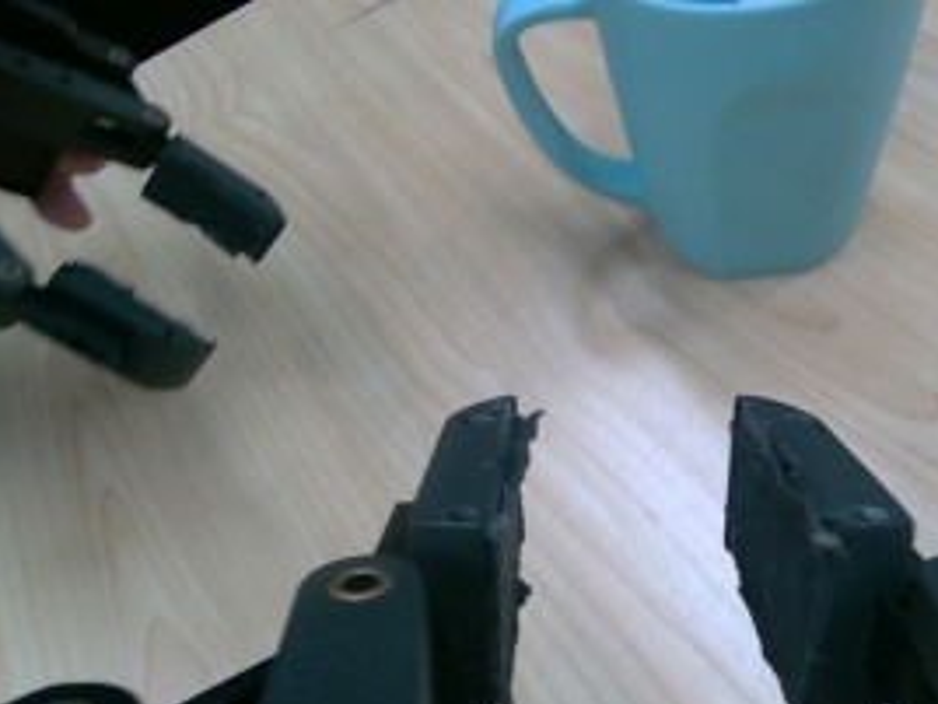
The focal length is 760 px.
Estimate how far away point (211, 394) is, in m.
0.278
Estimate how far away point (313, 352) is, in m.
0.278
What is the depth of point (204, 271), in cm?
31.4
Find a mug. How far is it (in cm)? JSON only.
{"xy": [754, 120], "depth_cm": 19.5}
